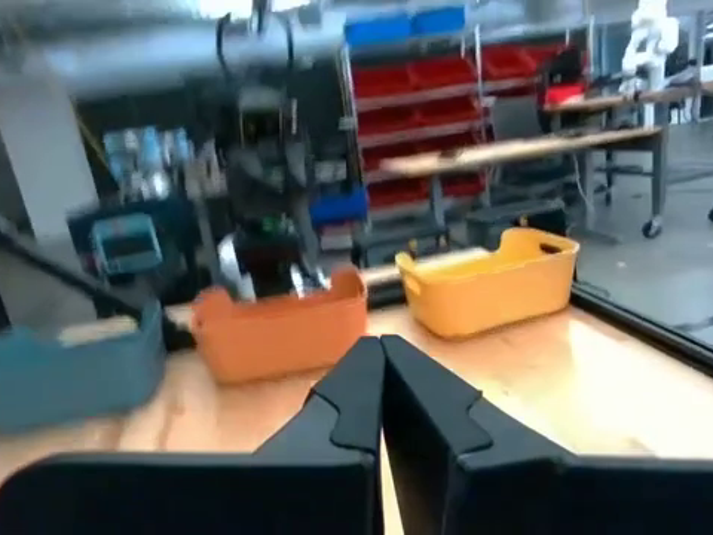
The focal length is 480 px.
**Question:** how far the spot at pixel column 620, row 289 from the spot at pixel column 0, row 140
I need it in centimetres. Roughly is fine. Don't use digits.
**Answer:** five hundred twenty-five centimetres

**Question:** Measure the spot at pixel column 398, row 97 to the spot at pixel column 675, row 91, straight line. I need it in centimetres. Roughly is fine. Don't use digits.
**Answer:** two hundred eight centimetres

**Question:** Quick sanity check: the spot at pixel column 493, row 48 more than 1000 centimetres out from the camera? Write 1 for yes and 0 for no.
**Answer:** 0

**Question:** From where this photo was taken, how far away is the spot at pixel column 440, row 162 (centimetres)? Roughly is fine. Don't use digits.
**Answer:** three hundred thirty-four centimetres

